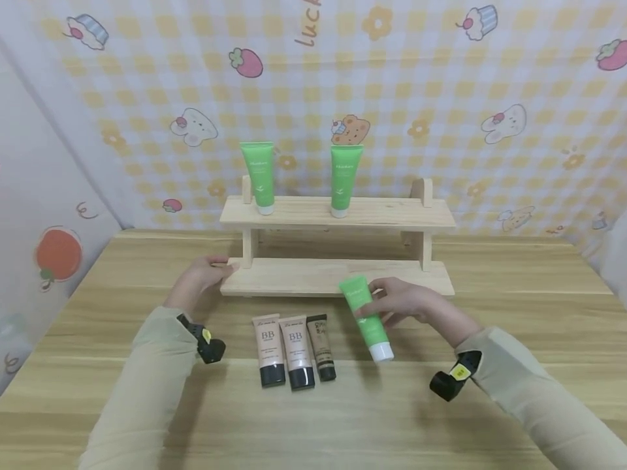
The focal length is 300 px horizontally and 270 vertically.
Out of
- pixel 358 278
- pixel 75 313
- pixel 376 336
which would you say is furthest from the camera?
pixel 75 313

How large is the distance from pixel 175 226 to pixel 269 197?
0.295 meters

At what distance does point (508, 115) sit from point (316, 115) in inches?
11.92

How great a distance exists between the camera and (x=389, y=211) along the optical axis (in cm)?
52.5

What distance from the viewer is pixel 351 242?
2.087ft

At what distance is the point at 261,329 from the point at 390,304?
8.70 inches

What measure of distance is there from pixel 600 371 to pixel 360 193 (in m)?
0.482

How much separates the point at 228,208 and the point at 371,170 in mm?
271

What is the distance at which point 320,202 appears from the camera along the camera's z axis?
539 millimetres

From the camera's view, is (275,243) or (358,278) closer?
(358,278)

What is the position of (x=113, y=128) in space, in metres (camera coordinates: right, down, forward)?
(-0.326, -0.192, 0.499)

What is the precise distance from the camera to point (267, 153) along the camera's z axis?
1.394 feet

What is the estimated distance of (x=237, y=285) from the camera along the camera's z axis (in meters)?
0.510

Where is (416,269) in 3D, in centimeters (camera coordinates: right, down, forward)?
(18.4, 6.8, 54.0)

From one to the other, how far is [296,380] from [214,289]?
0.230 m

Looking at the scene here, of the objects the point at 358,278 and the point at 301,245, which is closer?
the point at 358,278

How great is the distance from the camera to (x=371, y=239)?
2.115ft

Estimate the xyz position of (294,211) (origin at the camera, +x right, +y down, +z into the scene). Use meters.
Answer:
(-0.032, -0.045, 0.519)

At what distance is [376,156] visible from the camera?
546mm

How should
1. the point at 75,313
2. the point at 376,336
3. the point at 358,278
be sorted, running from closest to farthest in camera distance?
the point at 376,336 → the point at 358,278 → the point at 75,313

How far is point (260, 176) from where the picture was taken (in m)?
0.449

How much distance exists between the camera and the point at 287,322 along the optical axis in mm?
498

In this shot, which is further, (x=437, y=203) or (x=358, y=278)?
(x=437, y=203)
